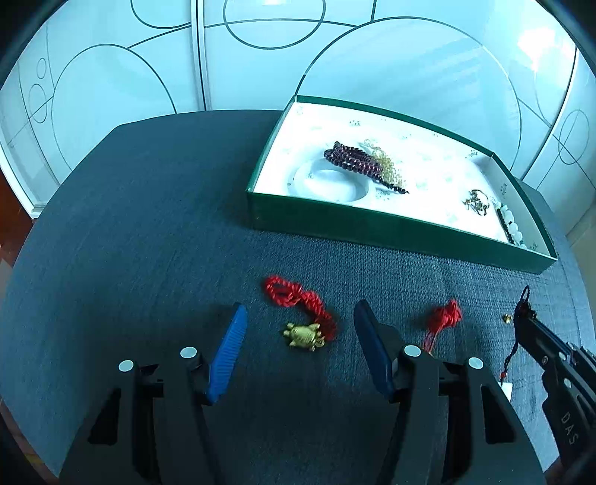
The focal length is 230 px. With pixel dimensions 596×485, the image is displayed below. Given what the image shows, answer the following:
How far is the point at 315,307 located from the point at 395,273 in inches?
2.57

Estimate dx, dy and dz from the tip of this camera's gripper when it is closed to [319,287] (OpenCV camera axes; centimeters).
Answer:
(1.2, -1.1, 1.1)

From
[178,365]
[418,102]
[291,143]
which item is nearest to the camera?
[178,365]

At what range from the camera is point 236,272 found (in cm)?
14.3

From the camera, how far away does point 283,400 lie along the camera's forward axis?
0.101 meters

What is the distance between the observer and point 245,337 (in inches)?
4.74

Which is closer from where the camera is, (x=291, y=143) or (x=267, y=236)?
(x=267, y=236)

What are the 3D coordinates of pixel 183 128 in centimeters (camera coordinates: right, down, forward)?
(-16.8, -17.4, 26.2)

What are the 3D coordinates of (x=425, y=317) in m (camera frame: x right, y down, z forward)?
(0.084, 0.045, 0.132)

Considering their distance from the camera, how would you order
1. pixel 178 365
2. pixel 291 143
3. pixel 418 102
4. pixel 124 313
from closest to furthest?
pixel 178 365, pixel 124 313, pixel 291 143, pixel 418 102

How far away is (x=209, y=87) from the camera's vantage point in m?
0.298

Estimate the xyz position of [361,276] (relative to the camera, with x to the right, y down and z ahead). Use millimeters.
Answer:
(41, 18, 148)

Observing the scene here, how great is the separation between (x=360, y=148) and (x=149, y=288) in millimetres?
251

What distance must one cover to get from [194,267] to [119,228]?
0.318 ft

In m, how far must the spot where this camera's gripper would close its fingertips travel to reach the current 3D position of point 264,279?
0.030

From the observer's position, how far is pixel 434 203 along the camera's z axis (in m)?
0.198

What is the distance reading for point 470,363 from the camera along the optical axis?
60 millimetres

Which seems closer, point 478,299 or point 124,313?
point 124,313

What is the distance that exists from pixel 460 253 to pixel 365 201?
91 mm

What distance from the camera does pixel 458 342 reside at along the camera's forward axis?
12.1cm

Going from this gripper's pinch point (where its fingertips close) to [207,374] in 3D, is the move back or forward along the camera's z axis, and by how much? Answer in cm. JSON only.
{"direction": "back", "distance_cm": 6.5}

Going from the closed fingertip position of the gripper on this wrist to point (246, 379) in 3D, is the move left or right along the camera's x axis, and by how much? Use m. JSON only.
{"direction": "left", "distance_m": 0.029}

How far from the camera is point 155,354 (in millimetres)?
107

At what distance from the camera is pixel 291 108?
0.243m

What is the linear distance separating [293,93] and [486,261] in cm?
35.5

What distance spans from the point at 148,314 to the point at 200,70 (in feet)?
1.243

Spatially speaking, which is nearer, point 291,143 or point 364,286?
point 364,286
